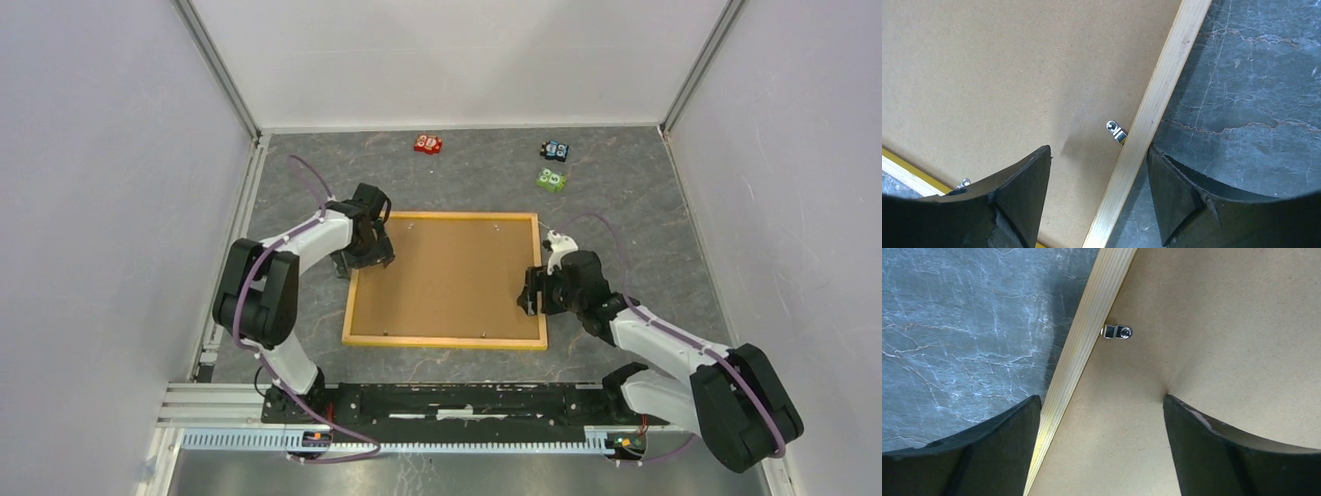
Guess how far the point at (x=901, y=97) is from the lens. Answer in cm.
21.1

i need the depth for the rail @ (x=1151, y=118)
Answer in cm.
13.3

Range to the point at (x=983, y=145)? Answer in cm.
19.3

